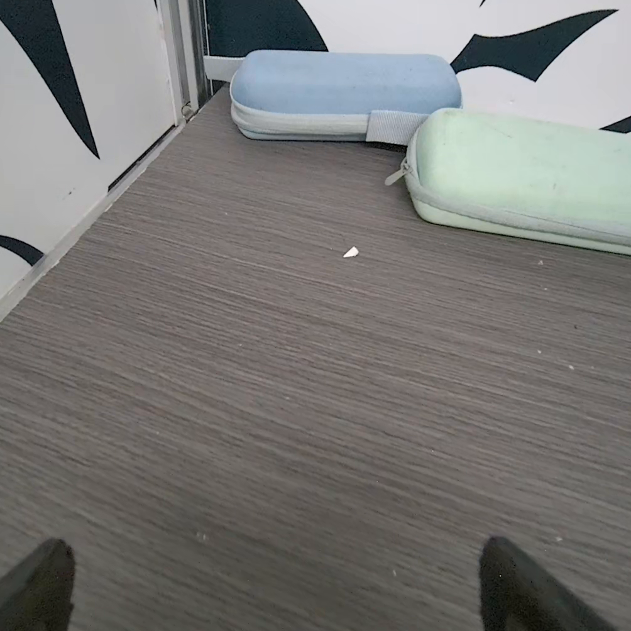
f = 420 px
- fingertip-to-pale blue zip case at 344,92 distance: 31 centimetres
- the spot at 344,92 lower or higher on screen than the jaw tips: higher
